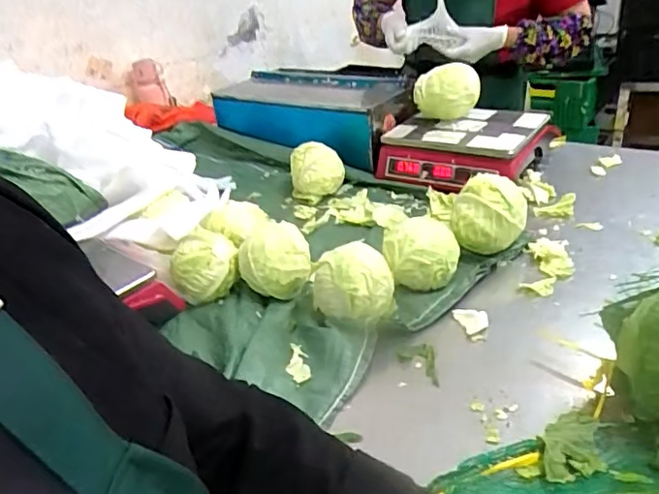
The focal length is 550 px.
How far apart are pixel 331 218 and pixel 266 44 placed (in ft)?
5.085

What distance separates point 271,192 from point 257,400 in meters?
0.930

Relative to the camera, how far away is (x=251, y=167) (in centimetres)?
148.0

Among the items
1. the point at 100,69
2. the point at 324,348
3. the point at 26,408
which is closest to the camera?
the point at 26,408

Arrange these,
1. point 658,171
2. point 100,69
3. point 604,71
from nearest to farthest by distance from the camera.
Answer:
point 658,171 < point 100,69 < point 604,71

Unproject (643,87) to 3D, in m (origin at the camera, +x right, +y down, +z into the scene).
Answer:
(1.279, -0.650, 2.257)

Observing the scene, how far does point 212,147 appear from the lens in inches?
61.60

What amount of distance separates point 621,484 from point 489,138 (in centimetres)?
75.1

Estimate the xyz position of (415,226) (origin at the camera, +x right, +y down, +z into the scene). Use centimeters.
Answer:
(13.9, -3.4, 89.7)

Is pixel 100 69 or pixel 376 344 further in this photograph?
pixel 100 69

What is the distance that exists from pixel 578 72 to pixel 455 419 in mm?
2106

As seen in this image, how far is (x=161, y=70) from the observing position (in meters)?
1.853

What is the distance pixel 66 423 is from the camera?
0.713 feet

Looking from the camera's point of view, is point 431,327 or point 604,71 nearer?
point 431,327

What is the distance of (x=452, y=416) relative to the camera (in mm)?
672

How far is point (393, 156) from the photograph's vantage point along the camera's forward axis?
1.228 meters

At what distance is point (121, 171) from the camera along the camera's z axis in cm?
103.0

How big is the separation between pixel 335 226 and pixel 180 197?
317 mm

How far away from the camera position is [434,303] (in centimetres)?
85.6

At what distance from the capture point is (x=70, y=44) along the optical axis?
1658mm

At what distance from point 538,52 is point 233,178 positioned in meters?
0.795

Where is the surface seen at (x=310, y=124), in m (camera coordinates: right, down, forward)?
(-0.046, -0.301, 1.360)

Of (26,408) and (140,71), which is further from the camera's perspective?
(140,71)
